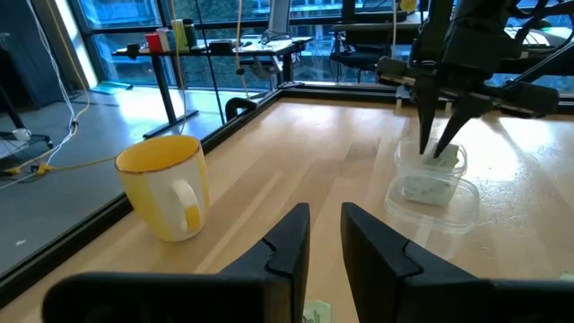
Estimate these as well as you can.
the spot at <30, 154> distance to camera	248.5 centimetres.
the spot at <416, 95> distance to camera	34.8 centimetres.
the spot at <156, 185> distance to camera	27.5 centimetres.
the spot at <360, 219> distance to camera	8.9 centimetres.
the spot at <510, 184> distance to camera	39.1 centimetres.
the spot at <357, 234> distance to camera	8.2 centimetres.
